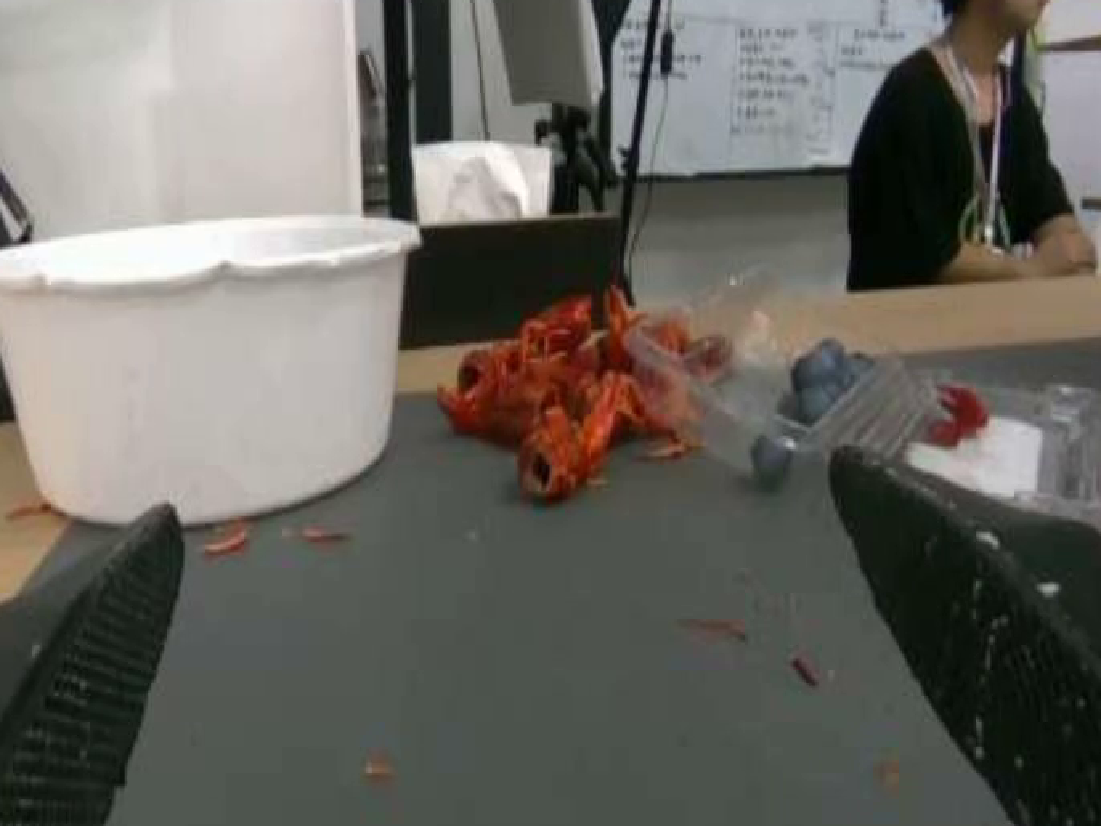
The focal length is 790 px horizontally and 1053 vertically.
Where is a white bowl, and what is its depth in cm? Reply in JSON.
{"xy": [198, 364], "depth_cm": 32.2}
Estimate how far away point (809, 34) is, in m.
2.571
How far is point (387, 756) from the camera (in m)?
0.209
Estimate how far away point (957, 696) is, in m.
0.093
